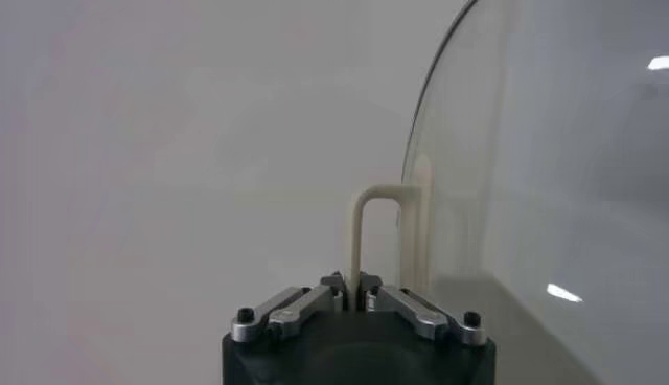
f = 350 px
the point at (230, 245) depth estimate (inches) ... 21.2
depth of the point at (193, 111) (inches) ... 20.3
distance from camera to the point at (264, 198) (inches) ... 20.6
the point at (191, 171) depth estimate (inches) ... 20.7
